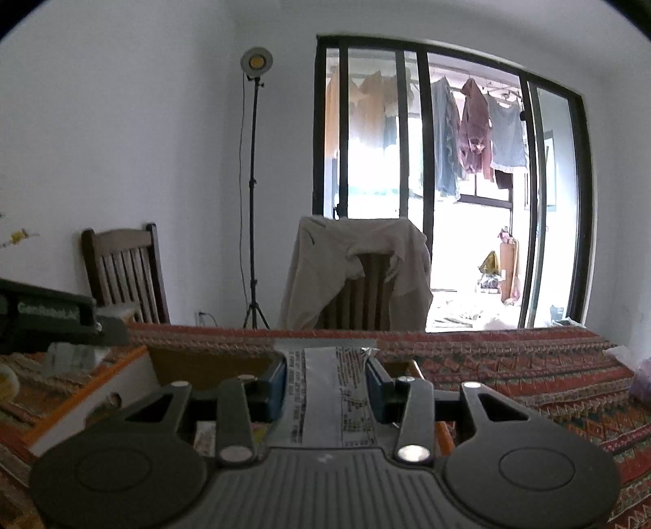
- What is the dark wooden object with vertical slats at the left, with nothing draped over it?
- It is a wooden chair.
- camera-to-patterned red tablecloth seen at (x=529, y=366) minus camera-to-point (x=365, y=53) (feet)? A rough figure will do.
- Around -4 ft.
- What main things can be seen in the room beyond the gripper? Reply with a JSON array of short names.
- ["table with patterned cloth", "open box", "plastic packet", "wooden chairs", "pale garment", "lamp on a stand", "sliding glass doors", "hanging laundry"]
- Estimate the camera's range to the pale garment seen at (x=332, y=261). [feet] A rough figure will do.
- Around 4 ft.
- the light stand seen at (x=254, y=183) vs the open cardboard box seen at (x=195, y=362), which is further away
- The light stand.
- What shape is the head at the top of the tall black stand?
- Round
